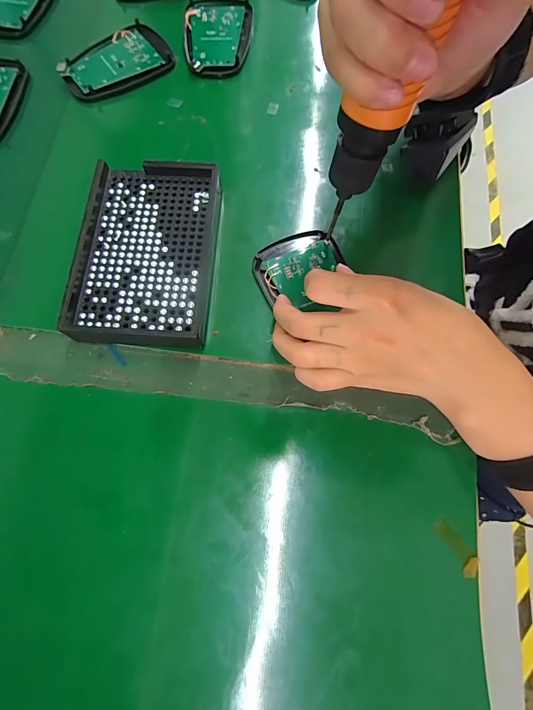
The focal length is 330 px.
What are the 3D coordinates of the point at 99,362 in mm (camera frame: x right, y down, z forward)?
(-116, 6, 229)

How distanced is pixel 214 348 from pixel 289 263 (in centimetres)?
8.4

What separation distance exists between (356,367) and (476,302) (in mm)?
191

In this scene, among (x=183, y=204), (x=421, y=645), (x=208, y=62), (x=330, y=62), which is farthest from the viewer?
(x=208, y=62)

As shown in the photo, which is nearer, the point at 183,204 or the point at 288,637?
the point at 288,637

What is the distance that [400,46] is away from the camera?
0.12 metres

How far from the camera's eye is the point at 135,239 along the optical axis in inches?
9.36

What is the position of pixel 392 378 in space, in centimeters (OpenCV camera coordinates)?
(7.5, 1.4, 19.6)

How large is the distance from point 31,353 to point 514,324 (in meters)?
0.35

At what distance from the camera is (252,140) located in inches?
11.10

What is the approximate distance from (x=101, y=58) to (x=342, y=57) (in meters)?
0.28

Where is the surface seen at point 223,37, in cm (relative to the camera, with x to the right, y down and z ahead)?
(-4.0, -29.7, 30.7)

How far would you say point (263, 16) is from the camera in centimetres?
32.7

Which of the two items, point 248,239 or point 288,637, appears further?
point 248,239

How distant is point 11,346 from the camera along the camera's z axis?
0.23 meters

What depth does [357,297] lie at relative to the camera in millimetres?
178

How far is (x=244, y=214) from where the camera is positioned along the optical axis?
0.26 metres

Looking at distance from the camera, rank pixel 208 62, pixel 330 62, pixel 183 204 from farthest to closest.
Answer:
1. pixel 208 62
2. pixel 183 204
3. pixel 330 62

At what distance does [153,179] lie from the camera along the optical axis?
25.2 cm

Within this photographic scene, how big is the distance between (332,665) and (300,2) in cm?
55.1

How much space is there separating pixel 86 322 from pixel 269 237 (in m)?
0.15

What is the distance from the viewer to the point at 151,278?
229 millimetres

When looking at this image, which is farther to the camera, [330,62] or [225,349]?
[225,349]
